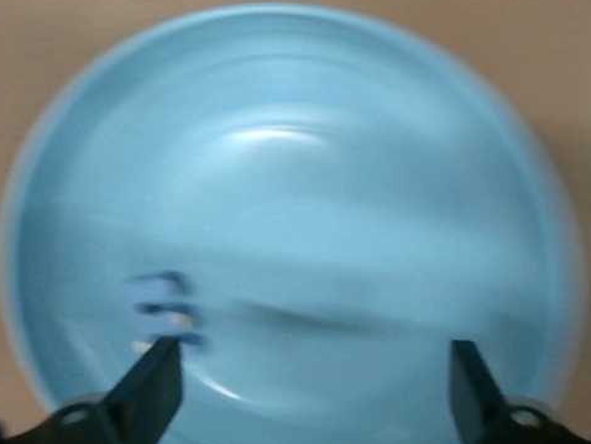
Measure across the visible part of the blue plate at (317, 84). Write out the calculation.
True size ~ 21.2 cm
Edge pixels: (0, 242), (579, 242)
Size in the image = 579 - 0 = 579 px
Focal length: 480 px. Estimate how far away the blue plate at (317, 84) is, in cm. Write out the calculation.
Depth = focal length * true size / size in the image = 480 * 21.2 / 579 = 17.6 cm
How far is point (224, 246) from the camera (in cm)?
18.7
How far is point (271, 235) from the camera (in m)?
0.185
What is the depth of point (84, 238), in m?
0.186
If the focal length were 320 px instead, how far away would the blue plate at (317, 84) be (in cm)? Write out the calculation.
Depth = focal length * true size / size in the image = 320 * 21.2 / 579 = 11.7 cm
